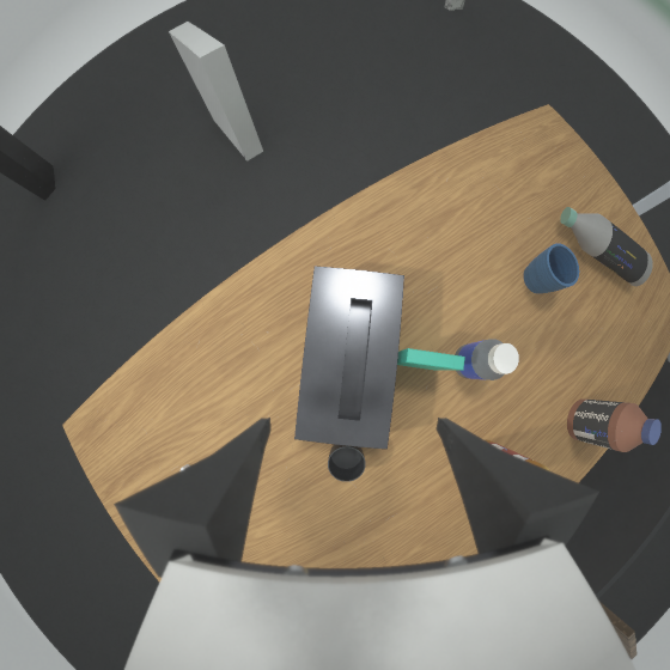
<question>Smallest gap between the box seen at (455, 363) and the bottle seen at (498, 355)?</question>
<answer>Roughly 2.3 cm</answer>
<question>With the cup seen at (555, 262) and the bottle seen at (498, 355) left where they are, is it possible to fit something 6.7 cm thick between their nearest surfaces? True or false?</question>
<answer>True</answer>
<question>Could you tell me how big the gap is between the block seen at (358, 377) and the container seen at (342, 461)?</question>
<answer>Roughly 0.8 cm</answer>
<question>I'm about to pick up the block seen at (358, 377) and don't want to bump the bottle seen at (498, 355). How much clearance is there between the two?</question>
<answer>Roughly 8.5 cm</answer>
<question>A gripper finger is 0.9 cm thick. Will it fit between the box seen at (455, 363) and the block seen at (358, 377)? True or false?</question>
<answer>False</answer>
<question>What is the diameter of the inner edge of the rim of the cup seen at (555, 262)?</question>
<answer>Roughly 5.0 cm</answer>
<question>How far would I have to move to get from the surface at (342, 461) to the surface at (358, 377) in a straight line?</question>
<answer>Roughly 11.7 cm</answer>
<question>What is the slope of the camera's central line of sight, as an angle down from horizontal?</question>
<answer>Roughly 83 deg</answer>
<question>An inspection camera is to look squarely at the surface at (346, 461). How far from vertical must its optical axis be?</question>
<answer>Roughly 1 deg</answer>
